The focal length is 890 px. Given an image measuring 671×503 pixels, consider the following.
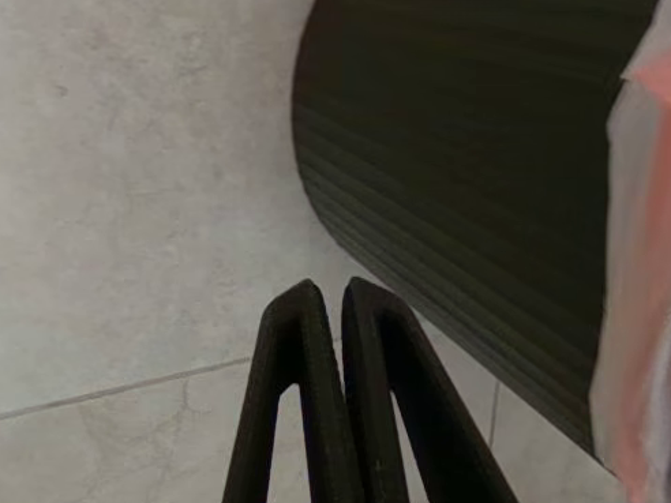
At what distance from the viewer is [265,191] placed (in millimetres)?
405

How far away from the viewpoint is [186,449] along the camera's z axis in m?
0.428

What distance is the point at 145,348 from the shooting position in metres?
0.399

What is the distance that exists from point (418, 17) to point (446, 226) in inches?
2.83

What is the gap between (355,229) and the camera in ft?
1.231

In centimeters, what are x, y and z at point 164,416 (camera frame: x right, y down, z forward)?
(-8.2, 7.9, 41.5)

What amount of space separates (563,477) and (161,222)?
0.350 m

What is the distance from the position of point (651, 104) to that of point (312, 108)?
0.703ft

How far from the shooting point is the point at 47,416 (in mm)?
385

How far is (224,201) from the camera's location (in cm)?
39.6

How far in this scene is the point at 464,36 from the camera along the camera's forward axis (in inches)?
11.20

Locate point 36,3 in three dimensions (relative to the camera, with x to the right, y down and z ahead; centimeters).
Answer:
(-11.1, -9.1, 33.1)

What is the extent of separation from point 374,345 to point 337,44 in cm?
26.4

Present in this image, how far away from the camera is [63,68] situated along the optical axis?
34.3 cm

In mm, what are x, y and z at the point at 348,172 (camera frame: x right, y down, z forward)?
(4, -30, 358)

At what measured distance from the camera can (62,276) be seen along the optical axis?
36.8 cm
